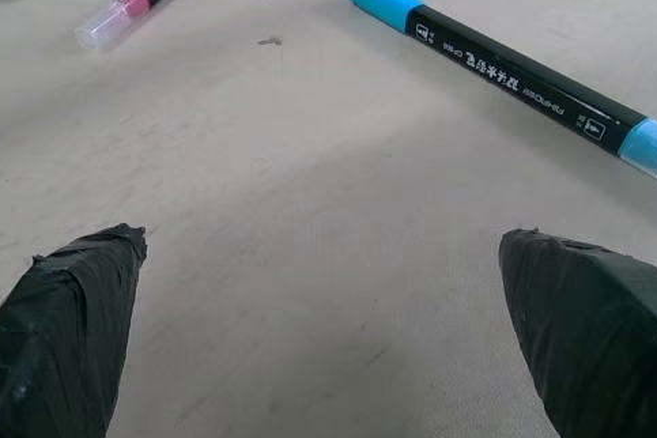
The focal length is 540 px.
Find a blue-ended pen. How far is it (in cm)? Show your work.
Location: (623, 132)
Opposite edges: (524, 102), (543, 66)
Size in the image = √((543 - 524)² + (102 - 66)²) = 41 px
Actual size ≈ 1.1 cm
Distance from the camera = focal length · actual size / size in the image = 540 · 1.1 / 41 = 14.5 cm
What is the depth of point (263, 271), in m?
0.12
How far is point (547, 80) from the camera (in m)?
0.15
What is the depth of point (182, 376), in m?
0.11
